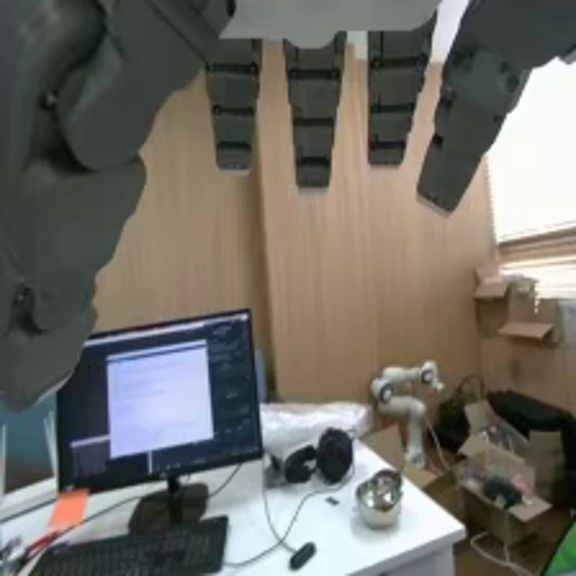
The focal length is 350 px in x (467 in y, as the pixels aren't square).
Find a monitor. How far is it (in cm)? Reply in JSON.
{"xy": [160, 402], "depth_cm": 97.2}
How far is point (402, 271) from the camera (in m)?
2.996
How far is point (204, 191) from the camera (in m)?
2.660
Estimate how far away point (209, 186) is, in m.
2.673
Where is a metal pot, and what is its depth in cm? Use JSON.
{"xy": [379, 500], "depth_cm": 82.2}
